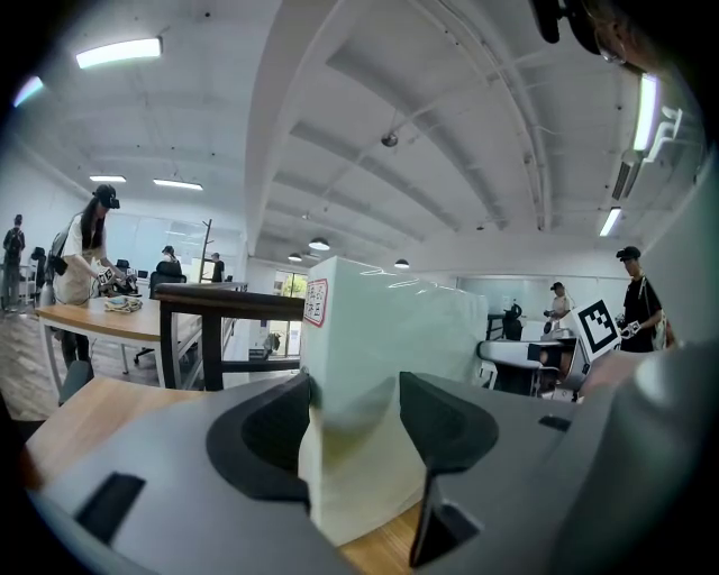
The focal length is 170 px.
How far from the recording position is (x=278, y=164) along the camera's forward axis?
315.4 centimetres

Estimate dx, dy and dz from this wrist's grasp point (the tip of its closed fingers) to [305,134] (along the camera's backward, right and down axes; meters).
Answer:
(-2.232, -0.957, -2.842)

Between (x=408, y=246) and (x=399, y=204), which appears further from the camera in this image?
(x=408, y=246)

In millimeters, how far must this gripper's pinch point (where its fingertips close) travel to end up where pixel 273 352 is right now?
9002

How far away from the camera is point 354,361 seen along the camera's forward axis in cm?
9.0

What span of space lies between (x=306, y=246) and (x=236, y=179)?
3832mm

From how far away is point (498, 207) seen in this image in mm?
3385

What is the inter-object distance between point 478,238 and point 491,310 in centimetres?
267.5

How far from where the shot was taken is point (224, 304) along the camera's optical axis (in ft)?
1.381

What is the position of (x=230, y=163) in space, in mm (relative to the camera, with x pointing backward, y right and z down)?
(-2763, -2866, -2847)

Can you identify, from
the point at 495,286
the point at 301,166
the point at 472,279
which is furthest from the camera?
the point at 472,279

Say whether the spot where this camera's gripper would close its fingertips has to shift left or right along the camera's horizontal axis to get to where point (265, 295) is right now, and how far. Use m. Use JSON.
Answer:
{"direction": "left", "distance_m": 0.303}

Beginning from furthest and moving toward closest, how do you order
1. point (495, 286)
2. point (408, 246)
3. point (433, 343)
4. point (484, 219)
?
point (408, 246) > point (495, 286) > point (484, 219) > point (433, 343)

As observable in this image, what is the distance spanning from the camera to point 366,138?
8.122 feet

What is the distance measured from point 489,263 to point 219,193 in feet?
27.092

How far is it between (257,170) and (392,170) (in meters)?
2.920

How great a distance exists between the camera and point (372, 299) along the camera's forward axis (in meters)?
0.097

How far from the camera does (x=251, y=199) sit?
6.637ft

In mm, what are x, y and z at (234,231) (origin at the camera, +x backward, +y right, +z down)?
(-4351, -3756, -1746)

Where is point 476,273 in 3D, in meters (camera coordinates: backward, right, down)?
(-4.988, 3.972, -0.527)

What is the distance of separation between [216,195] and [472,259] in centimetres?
803.5

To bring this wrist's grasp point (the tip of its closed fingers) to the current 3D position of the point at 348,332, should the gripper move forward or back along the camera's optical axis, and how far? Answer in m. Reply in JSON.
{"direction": "back", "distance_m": 0.019}

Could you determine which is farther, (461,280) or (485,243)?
(461,280)

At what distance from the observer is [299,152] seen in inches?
111.27

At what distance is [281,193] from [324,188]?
123.1 cm

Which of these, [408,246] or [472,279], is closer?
[472,279]

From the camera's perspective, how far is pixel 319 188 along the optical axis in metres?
4.086
